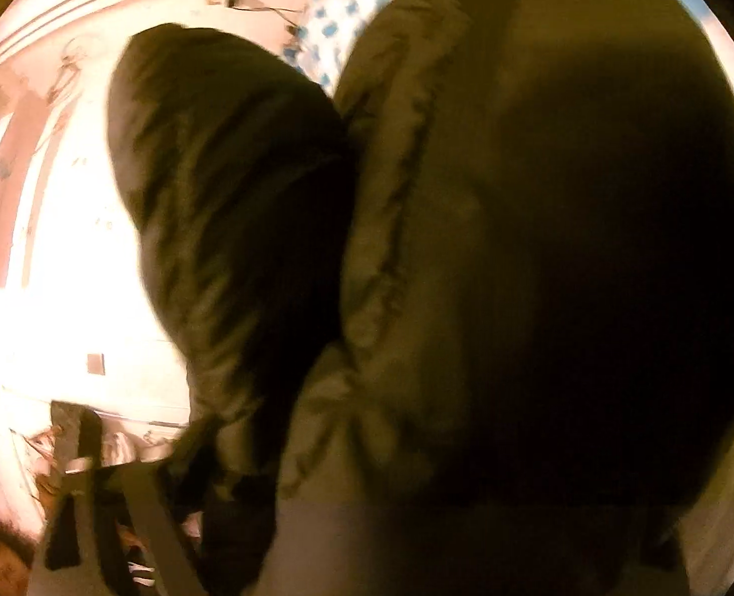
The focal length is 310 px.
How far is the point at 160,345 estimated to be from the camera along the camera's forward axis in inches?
35.64

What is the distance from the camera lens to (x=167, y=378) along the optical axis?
90.3cm

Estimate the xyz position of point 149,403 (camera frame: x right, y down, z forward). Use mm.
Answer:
(-787, 377, 876)

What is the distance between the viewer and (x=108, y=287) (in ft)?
2.811

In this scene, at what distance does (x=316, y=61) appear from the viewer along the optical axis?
69.7 cm

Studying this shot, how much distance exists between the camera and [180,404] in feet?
2.984

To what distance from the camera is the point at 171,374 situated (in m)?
0.909

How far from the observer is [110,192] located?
2.819 feet

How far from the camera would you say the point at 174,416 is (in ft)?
2.945

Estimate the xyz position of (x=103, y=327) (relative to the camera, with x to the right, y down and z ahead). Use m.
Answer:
(-0.980, 0.100, 0.844)

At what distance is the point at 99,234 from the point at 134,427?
754mm

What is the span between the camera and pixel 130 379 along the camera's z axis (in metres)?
0.863

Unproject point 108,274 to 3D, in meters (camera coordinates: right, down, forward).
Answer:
(-0.960, -0.098, 0.858)
